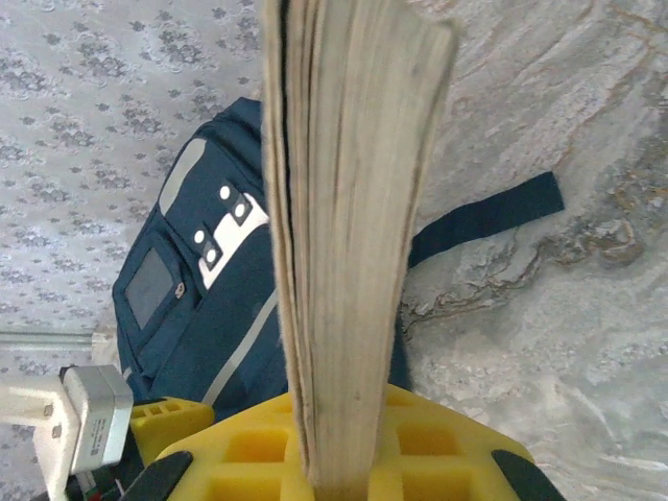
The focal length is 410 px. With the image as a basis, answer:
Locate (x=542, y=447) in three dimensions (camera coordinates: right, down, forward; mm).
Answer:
(110, 104, 214)

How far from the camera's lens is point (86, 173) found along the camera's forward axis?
0.568 meters

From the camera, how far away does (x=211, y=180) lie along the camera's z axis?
1.411ft

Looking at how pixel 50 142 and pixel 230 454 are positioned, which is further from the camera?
pixel 50 142

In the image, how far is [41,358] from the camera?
83.6cm

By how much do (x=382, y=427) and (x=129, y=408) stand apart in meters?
0.195

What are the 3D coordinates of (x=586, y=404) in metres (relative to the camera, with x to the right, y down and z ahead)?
(0.126, 0.077, 0.203)

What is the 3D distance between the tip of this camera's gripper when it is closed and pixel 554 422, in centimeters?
17.3

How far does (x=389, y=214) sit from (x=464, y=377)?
0.230 m

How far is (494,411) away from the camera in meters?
0.235

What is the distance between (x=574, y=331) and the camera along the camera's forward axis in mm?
212

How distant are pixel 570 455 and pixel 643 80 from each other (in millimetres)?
196

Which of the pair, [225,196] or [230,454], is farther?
[225,196]

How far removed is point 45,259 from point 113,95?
1.180ft

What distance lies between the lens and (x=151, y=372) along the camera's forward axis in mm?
439

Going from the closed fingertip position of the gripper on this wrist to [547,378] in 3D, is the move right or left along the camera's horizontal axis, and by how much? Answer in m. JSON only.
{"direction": "right", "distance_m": 0.113}

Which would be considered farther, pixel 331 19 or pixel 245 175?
pixel 245 175

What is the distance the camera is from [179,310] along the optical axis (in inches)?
16.94

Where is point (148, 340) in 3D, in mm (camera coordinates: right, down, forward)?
(-213, 102, 463)

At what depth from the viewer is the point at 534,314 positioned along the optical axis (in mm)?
229

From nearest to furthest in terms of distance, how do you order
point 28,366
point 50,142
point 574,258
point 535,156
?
point 574,258
point 535,156
point 50,142
point 28,366

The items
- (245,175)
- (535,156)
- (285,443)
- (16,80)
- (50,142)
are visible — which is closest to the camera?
(285,443)

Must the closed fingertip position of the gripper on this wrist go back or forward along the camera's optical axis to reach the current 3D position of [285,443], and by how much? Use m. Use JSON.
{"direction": "back", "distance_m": 0.025}

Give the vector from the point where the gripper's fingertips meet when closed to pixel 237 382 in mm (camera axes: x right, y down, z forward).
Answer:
(-81, 71, 237)

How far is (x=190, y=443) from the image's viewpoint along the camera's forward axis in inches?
2.66

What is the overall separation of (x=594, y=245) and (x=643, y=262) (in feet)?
0.075

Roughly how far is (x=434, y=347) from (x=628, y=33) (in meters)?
0.210
